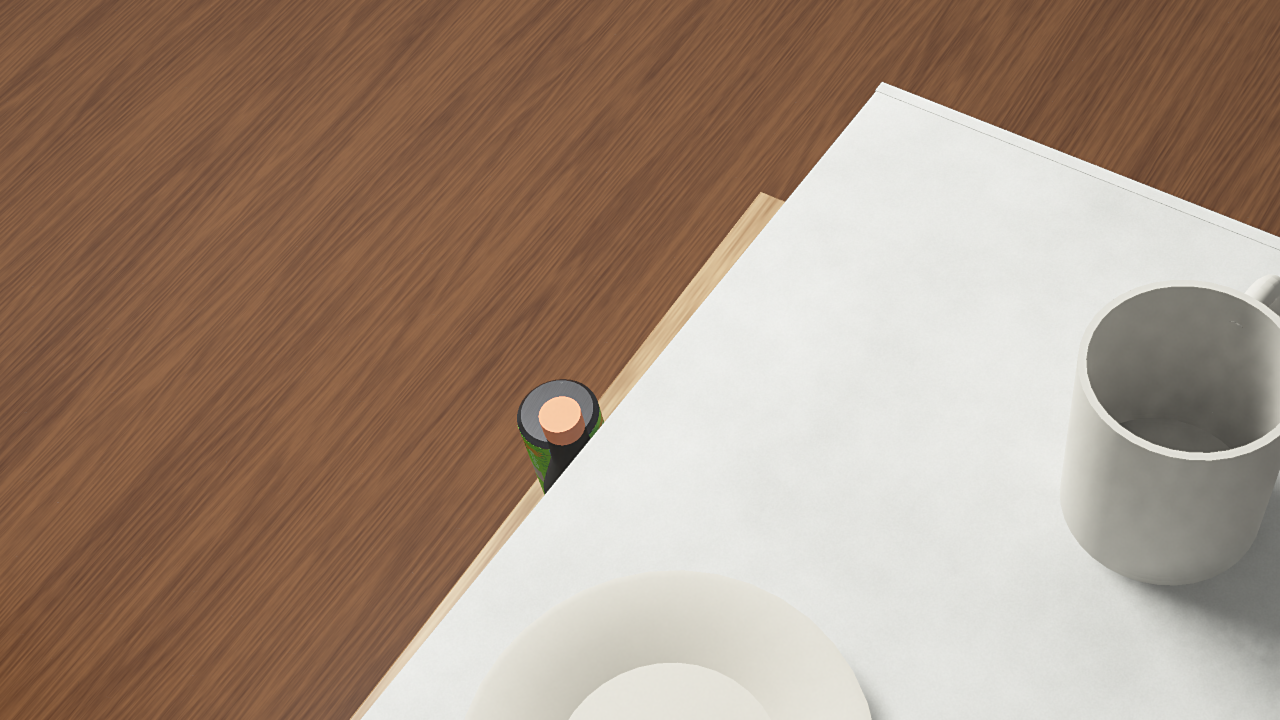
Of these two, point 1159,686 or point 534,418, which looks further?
point 534,418

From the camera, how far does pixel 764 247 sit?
2.431 feet

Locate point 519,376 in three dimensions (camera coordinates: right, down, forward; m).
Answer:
(-0.174, 0.024, 2.274)

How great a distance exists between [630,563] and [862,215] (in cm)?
20.7

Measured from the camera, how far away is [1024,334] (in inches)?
27.23

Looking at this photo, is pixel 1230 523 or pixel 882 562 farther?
pixel 882 562

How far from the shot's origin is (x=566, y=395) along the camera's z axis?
1249 mm

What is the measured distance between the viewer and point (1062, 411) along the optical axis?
0.67 meters

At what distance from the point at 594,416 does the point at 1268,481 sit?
28.17 inches

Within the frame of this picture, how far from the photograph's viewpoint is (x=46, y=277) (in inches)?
99.38

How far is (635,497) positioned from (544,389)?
23.16 inches

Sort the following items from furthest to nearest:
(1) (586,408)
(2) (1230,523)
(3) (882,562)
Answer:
(1) (586,408)
(3) (882,562)
(2) (1230,523)

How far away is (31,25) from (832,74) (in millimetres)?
1479

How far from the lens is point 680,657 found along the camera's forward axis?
0.62 meters

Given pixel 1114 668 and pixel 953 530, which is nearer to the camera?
pixel 1114 668

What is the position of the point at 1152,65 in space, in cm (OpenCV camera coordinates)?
(79.1, -45.5, 243.8)

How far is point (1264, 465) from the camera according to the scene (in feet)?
1.81

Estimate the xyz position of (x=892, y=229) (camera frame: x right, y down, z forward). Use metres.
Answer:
(0.118, -0.061, 0.736)

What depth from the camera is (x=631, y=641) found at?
2.052 feet

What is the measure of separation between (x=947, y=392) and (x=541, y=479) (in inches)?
25.44

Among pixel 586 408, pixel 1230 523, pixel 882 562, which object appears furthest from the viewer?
pixel 586 408

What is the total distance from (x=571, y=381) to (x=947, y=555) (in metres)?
0.65

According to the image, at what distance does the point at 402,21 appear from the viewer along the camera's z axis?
2751 millimetres
